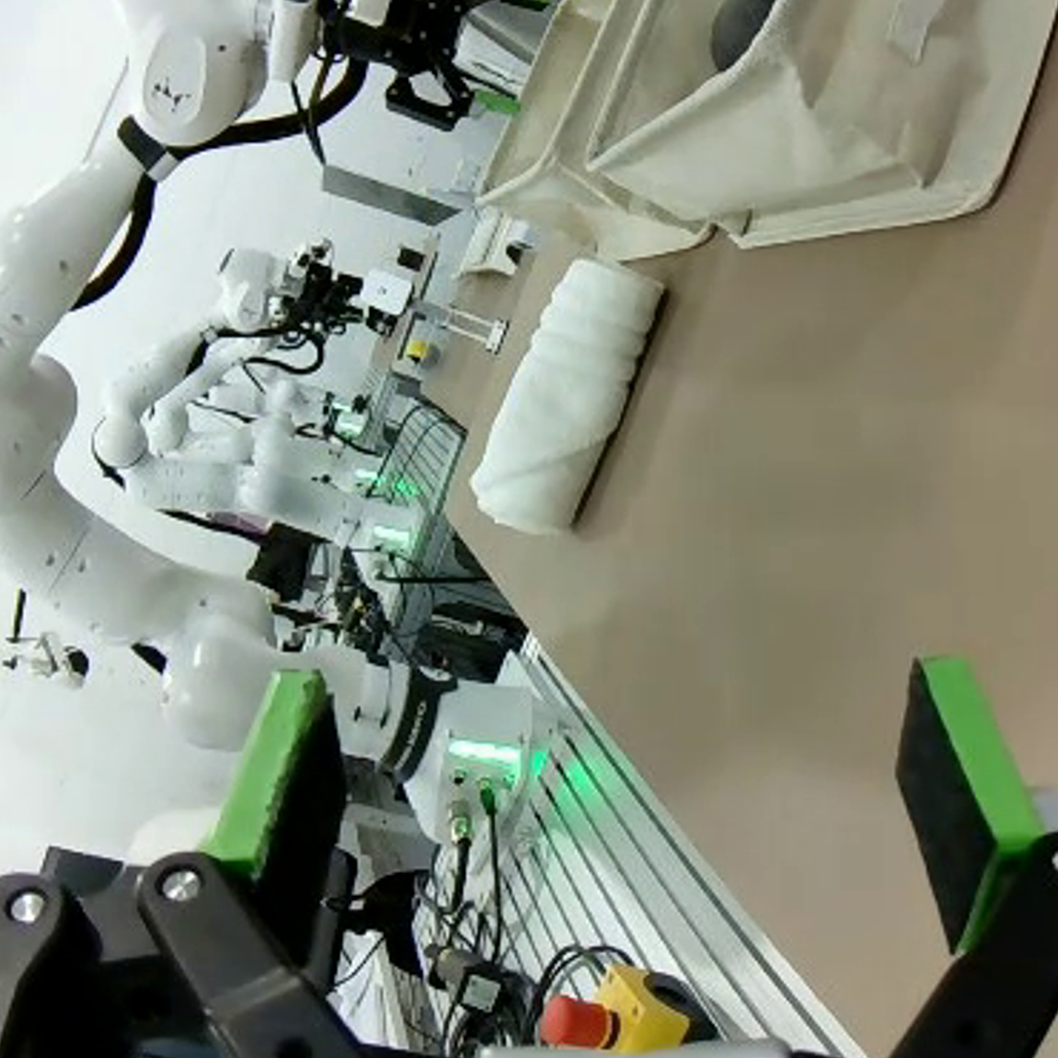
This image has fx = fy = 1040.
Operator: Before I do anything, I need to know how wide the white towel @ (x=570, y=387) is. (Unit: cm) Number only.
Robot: 8.2
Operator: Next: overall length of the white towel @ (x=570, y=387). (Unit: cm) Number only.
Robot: 20.7
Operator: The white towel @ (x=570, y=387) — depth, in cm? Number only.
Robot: 74.8
